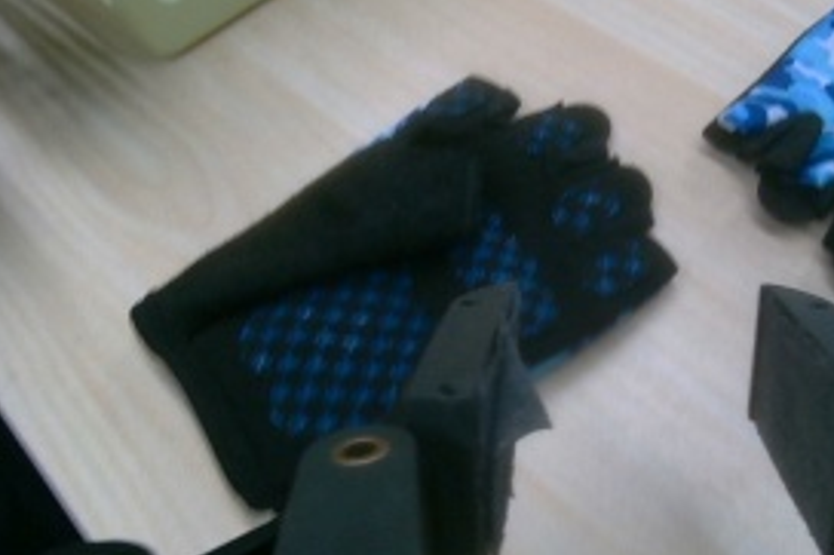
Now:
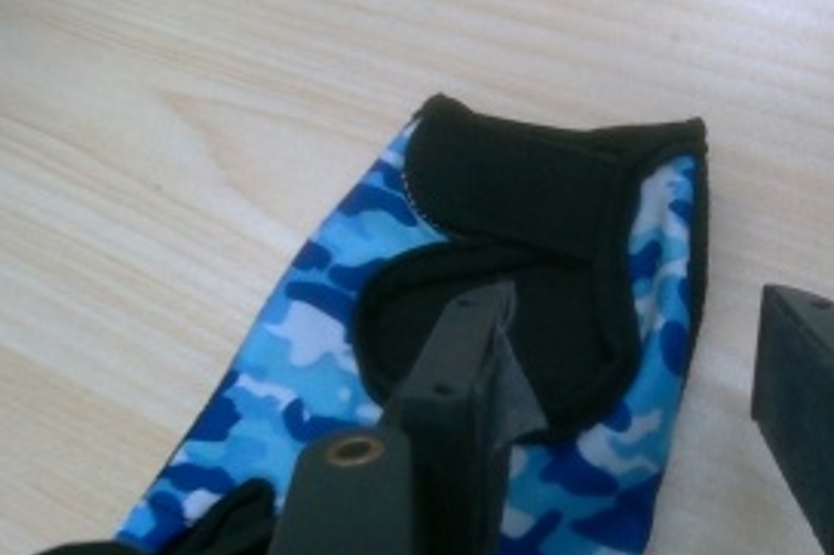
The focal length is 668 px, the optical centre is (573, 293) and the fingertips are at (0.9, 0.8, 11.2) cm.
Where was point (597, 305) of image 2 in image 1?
out of view
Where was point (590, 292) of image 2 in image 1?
out of view
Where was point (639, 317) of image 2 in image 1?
out of view
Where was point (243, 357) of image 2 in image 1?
[795, 52]
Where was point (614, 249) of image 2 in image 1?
out of view
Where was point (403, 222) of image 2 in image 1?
out of view
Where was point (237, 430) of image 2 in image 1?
[795, 88]
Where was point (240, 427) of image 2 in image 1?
[796, 87]
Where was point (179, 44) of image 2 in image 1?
out of view
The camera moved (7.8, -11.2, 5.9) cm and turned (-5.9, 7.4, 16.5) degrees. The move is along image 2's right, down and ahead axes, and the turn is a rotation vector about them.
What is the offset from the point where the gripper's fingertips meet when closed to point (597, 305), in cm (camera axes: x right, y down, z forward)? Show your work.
Match in image 1: out of view, so can't triangulate
Depth: about 12.4 cm
Right of the camera = (x - centre x) * depth / focal length = (597 - 573) * 12.4 / 668 = 0.4 cm
Down from the camera = (y - centre y) * depth / focal length = (305 - 293) * 12.4 / 668 = 0.2 cm
Offset = (right, down, depth) - fingertips = (0.4, 0.2, 12.4) - (0.9, 0.8, 11.2) = (-0.5, -0.6, 1.2) cm
Is that point where the fingertips would close? maybe
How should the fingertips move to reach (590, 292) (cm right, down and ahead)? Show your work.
Match in image 1: out of view, so can't triangulate
Depth: about 12.7 cm
Right of the camera = (x - centre x) * depth / focal length = (590 - 573) * 12.7 / 668 = 0.3 cm
Down from the camera = (y - centre y) * depth / focal length = (292 - 293) * 12.7 / 668 = 0.0 cm
Offset = (right, down, depth) - fingertips = (0.3, 0.0, 12.7) - (0.9, 0.8, 11.2) = (-0.6, -0.8, 1.5) cm
Is that point where the fingertips would close? no
